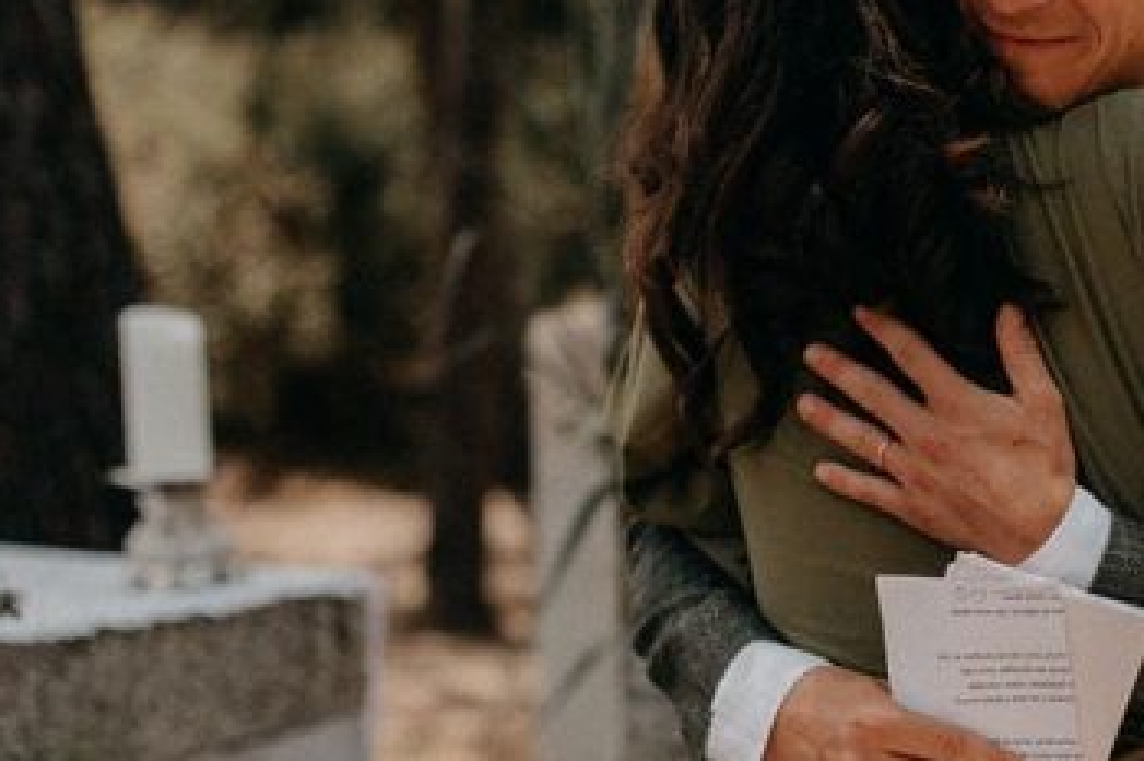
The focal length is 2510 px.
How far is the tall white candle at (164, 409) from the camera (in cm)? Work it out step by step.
Edge pixels: (165, 306), (163, 488)
Physical span ~ 30.1 cm
Span in pixels = sqrt((165 - 163)**2 + (488 - 306)**2) = 182 px
Distance from the camera = focal length * physical span / span in pixels = 2510 * 30.1 / 182 = 415.1 cm
